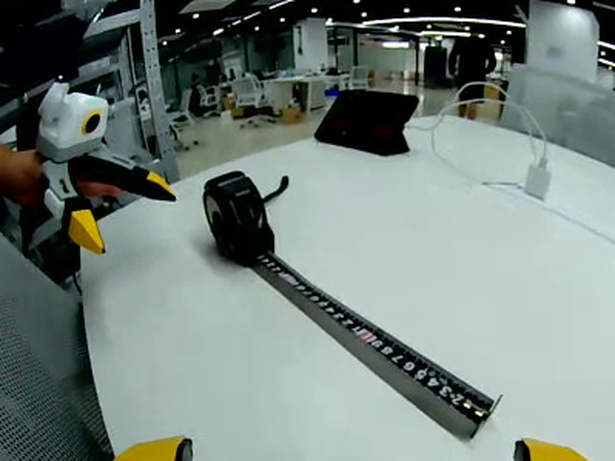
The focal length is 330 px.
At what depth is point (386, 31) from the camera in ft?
17.122

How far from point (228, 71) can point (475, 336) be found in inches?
240.29

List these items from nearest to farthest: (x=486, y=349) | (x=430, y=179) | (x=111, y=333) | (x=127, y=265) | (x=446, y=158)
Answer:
(x=486, y=349)
(x=111, y=333)
(x=127, y=265)
(x=430, y=179)
(x=446, y=158)

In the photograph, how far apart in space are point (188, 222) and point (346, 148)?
1.162ft

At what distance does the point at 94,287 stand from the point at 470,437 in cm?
41.2

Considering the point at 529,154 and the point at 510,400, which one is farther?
the point at 529,154

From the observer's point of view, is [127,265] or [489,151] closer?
[127,265]

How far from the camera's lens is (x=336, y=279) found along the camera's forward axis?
0.950 ft

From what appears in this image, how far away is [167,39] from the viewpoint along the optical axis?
15.504ft

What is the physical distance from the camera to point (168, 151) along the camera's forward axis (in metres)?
1.054

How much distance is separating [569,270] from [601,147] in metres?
0.917

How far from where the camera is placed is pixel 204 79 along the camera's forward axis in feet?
17.220

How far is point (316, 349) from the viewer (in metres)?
0.223

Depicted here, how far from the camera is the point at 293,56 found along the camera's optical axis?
547.4 cm

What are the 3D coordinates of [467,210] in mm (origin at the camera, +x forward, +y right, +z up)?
(381, 202, 31)

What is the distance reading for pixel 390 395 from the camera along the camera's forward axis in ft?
0.594

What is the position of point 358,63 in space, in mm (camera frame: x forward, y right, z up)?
(5283, 796, 3025)

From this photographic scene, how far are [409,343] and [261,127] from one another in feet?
13.771

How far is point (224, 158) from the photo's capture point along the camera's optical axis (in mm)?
3068

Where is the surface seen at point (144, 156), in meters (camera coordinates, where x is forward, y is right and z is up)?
(1.176, -0.658, 0.314)

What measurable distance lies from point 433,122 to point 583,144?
56.9cm

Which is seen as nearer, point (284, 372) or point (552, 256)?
point (284, 372)

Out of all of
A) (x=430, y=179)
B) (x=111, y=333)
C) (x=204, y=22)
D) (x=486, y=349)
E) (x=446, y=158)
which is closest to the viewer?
(x=486, y=349)
